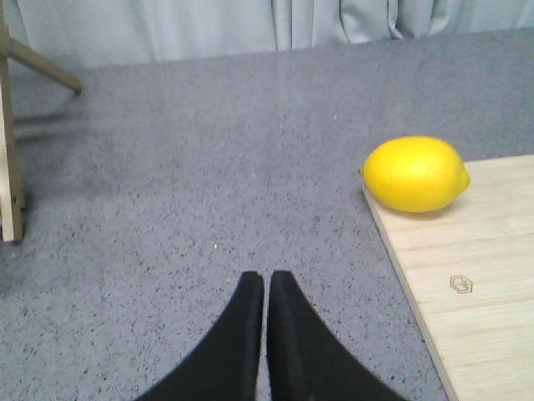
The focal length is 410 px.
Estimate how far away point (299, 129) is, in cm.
51.9
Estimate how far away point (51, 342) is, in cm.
32.9
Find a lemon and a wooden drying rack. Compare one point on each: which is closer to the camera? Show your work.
Lemon: at (412, 173), depth ≈ 34.3 cm
Wooden drying rack: at (12, 194), depth ≈ 40.1 cm
Depths: 34.3 < 40.1
Closer: lemon
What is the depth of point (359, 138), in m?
0.50
